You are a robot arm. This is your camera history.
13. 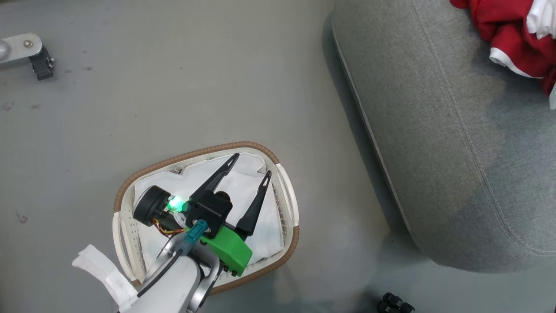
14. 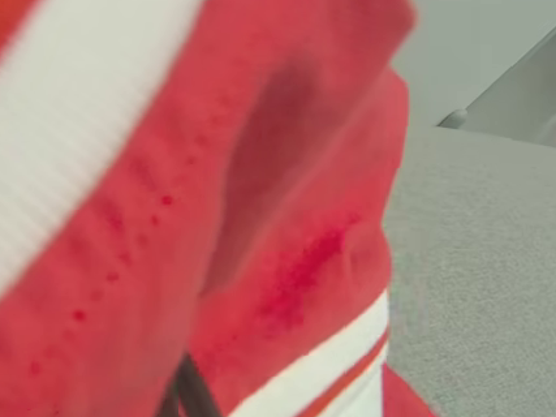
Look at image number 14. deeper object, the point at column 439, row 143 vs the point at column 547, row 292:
the point at column 439, row 143
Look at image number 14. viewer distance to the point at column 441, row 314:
35.8 centimetres
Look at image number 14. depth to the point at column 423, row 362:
31.8 centimetres
